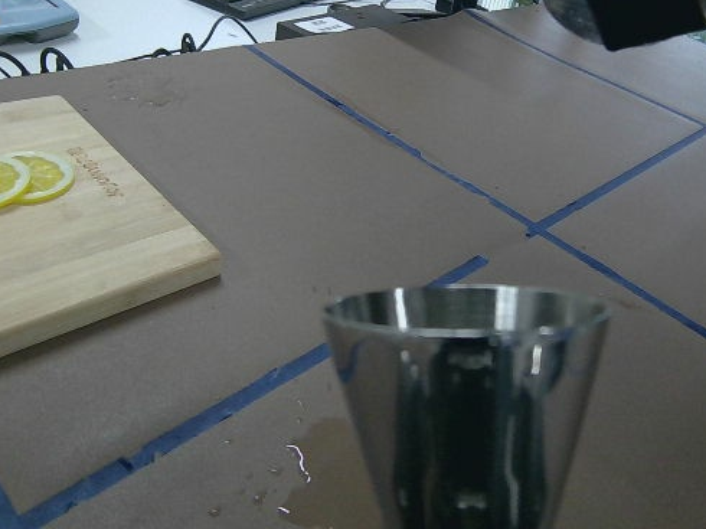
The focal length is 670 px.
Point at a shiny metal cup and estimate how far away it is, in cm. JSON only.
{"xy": [466, 378], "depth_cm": 9.4}
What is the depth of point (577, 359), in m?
0.100
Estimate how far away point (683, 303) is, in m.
0.493
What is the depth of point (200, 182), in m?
0.502
